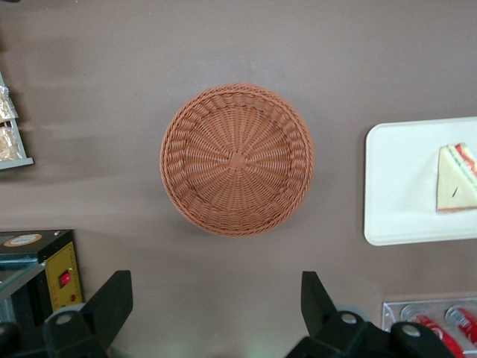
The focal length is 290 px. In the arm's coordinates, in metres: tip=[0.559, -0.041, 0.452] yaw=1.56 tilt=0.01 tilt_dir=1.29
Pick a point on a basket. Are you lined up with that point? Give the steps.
Basket: at (237, 163)
Spot straight below the gripper: (231, 172)
Gap right in the picture ≈ 0.013 m
Gap up in the picture ≈ 0.019 m
Picture right, in the arm's axes = (cos(yaw), sin(yaw)) = (cos(1.56), sin(1.56)) = (0.011, 1.000)
Picture up, in the arm's axes = (-sin(yaw), cos(yaw)) = (-1.000, 0.011)
Move = gap right · picture right + gap up · picture up = 0.013 · (0.011, 1.000) + 0.019 · (-1.000, 0.011) = (-0.019, 0.013) m
New position = tip + move = (0.559, -0.041) + (-0.019, 0.013) = (0.540, -0.028) m
Distance to move = √((-0.019)² + 0.013²) = 0.023 m
Lined up (within 0.02 m)? 0.023 ≥ 0.02, so no
